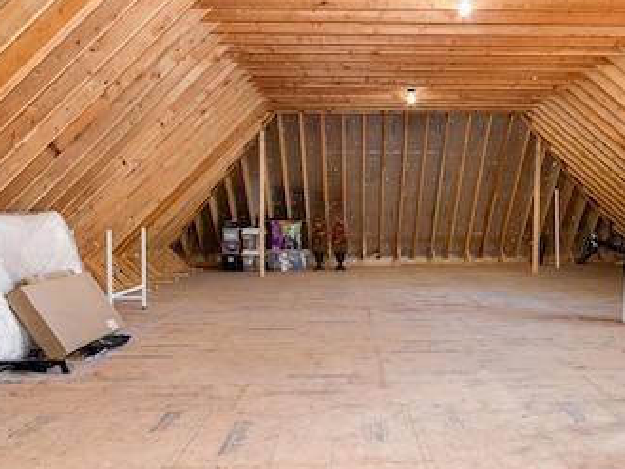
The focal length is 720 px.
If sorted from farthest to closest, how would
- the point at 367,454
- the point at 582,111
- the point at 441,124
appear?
the point at 441,124
the point at 582,111
the point at 367,454

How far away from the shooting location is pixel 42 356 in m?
5.33

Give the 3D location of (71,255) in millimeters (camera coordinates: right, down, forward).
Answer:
(-2067, 175, 6479)

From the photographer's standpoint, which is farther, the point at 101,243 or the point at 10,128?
the point at 101,243

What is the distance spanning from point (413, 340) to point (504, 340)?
0.72 meters

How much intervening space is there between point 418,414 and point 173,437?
47.2 inches

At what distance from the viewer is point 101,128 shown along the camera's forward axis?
6304mm

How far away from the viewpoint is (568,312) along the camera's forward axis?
7.03m

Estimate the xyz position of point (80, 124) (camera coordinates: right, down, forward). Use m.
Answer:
(-1.82, -0.88, 5.90)

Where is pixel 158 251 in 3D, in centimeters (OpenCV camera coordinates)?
(-246, 27, 1197)

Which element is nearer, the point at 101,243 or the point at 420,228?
the point at 101,243

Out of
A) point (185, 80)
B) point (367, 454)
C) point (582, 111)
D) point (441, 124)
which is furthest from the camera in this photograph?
point (441, 124)

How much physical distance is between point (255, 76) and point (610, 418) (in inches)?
239

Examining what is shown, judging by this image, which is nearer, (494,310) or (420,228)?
(494,310)

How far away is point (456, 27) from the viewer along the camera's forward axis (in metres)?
6.40

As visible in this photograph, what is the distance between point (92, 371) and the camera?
16.3ft

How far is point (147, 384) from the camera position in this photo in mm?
4513

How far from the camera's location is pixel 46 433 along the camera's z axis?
361 centimetres

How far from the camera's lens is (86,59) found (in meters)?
5.20

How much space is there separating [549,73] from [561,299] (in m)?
2.60

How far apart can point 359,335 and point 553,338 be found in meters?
1.58

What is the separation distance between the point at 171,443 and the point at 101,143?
157 inches

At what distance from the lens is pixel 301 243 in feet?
42.1
